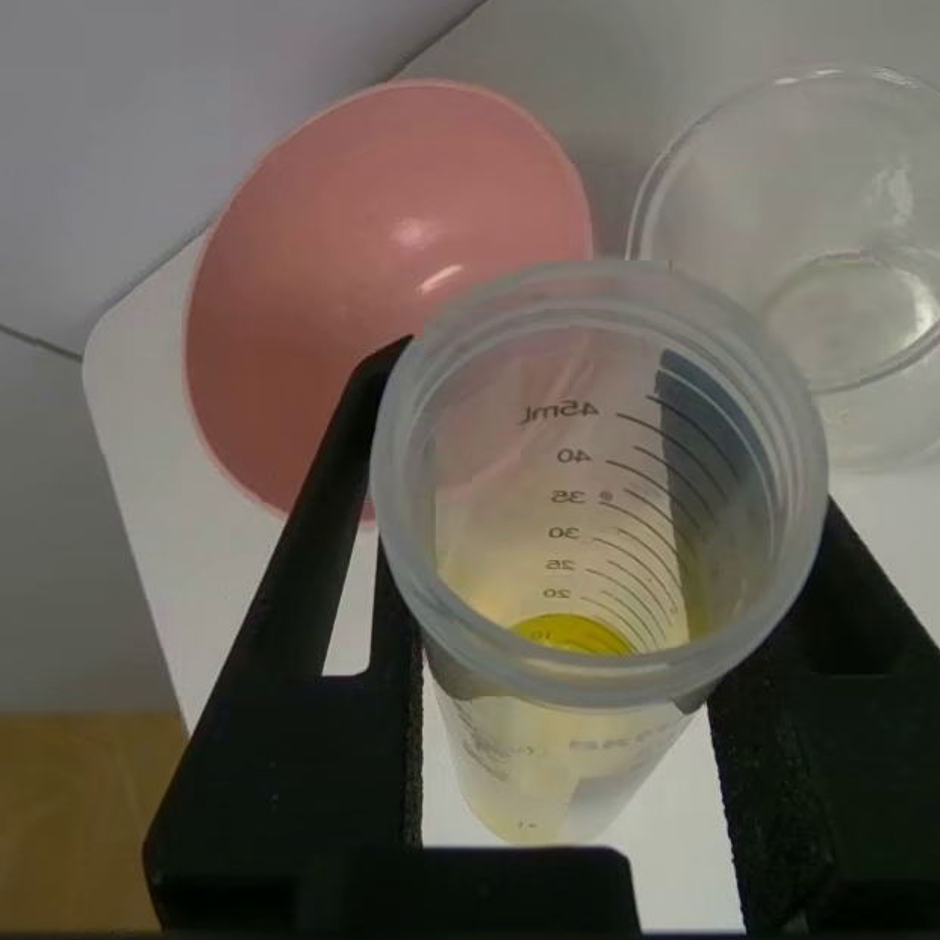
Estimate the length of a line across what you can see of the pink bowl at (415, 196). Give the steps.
True span ≈ 14.6 cm
Edge pixels: (191, 404), (531, 117)
Apparent span = √((531 − 191)² + (404 − 117)²) = 445 px
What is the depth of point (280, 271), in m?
0.36
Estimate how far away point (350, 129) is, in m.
0.34
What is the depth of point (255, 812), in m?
0.07
